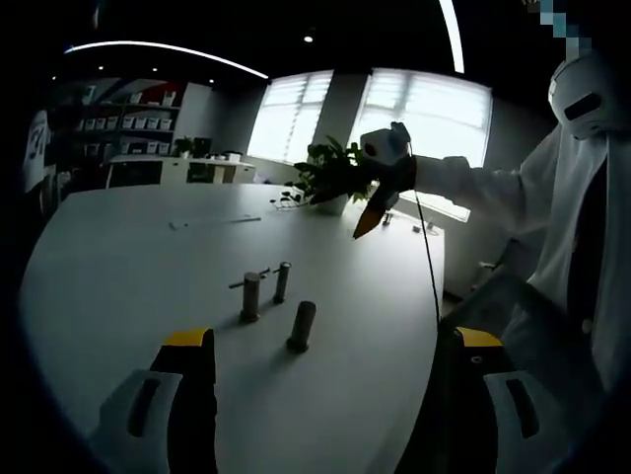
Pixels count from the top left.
**Compute the depth of point <210, 223> in camera coordinates. Use feet.**
Approx. 1.6 feet

**Which is farther away in this picture, point <190, 214> or point <266, 116>?**
Point <266, 116>

**What's the distance to point <296, 101> from the camera position, in feet?**
Approx. 10.4 feet

**Point <501, 319> — depth, in feet?**
Approx. 0.8 feet

**Point <406, 88> or point <189, 89>: which one is nearer the camera?**
Point <406, 88>

**distance from point <266, 116> to point <210, 223>, in feet?**
Approx. 13.6 feet

**What is the direct line distance between point <296, 101> and point <501, 319>, in feet?**
Approx. 13.4 feet

